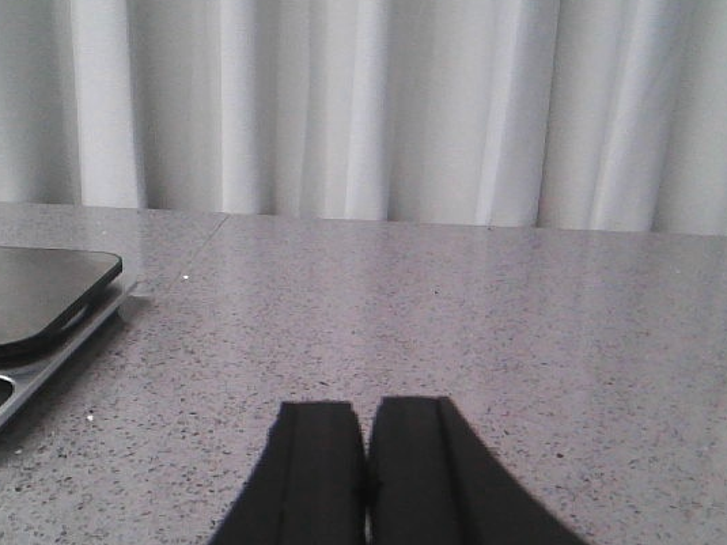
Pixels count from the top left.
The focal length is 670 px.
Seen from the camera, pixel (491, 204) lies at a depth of 71.8 centimeters.
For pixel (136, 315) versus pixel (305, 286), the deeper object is pixel (305, 286).
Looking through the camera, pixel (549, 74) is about 68.2 centimeters away.
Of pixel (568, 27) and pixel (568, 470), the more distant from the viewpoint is pixel (568, 27).
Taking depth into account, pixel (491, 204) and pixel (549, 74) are 14.2 centimeters apart.
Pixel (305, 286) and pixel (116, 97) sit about 31.9 centimeters from each other.
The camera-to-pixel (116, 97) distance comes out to 67.4 centimeters.
